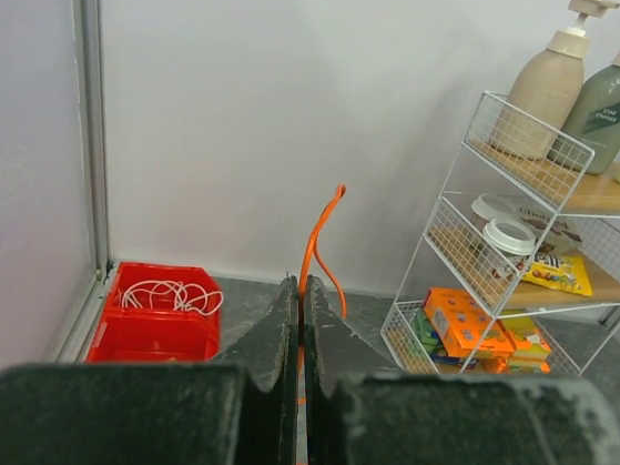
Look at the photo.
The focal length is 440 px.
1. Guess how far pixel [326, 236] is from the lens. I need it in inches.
34.9 inches.
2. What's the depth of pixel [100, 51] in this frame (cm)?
65.8 centimetres.
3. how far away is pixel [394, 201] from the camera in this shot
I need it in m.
0.852 metres.
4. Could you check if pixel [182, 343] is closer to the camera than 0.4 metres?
No.
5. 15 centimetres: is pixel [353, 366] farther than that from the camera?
No.
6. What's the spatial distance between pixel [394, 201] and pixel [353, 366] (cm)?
79.5 centimetres.
